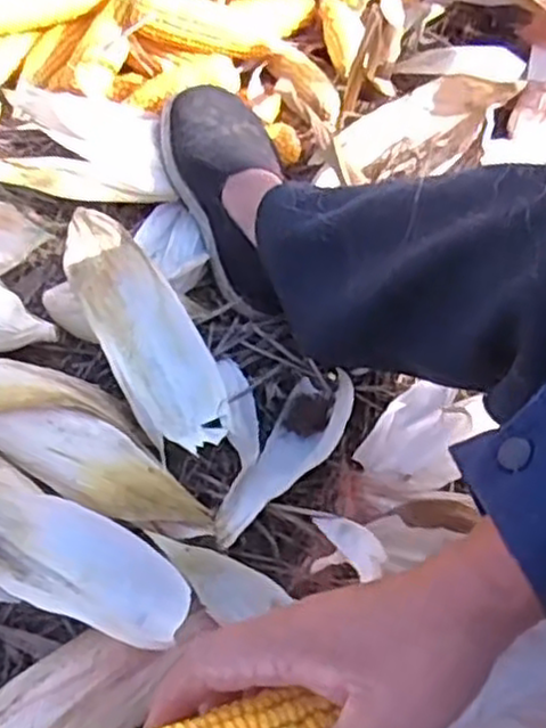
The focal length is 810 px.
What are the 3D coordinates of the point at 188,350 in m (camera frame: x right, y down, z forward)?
(-0.066, -0.011, 0.627)

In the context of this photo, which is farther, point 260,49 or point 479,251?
point 260,49

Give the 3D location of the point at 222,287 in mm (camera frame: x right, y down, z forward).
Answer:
(-44, -66, 704)

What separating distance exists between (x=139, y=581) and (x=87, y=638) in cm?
4.8

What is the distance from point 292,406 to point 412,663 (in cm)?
35.9

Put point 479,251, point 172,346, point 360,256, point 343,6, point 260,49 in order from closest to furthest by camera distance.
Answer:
point 479,251
point 360,256
point 172,346
point 260,49
point 343,6

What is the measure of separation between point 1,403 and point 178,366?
5.31 inches

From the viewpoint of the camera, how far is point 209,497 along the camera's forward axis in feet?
1.988

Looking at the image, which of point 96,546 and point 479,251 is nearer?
point 479,251

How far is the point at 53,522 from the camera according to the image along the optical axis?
21.42 inches

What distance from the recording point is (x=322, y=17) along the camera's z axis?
897mm

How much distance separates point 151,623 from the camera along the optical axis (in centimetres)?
52.6

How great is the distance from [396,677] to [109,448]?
32.5cm

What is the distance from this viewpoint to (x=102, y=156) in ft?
2.395

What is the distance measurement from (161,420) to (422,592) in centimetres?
33.4

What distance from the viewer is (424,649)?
291 mm

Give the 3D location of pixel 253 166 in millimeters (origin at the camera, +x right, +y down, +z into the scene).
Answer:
(-17, -170, 698)

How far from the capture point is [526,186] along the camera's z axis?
41.8cm

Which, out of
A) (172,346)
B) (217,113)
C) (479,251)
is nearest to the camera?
(479,251)

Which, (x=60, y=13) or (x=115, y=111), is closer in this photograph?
(x=115, y=111)

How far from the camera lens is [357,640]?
0.977 feet

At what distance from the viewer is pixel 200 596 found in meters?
0.532

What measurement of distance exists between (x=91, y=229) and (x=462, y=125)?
336 millimetres
